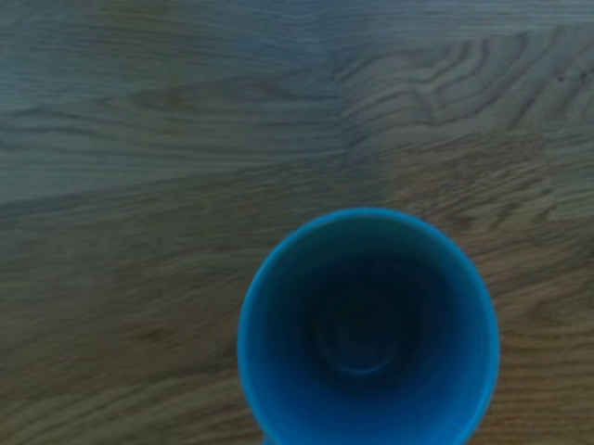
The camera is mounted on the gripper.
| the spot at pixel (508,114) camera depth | 29.1cm |
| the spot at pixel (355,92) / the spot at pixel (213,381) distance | 16.7cm |
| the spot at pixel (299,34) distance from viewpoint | 30.5cm |
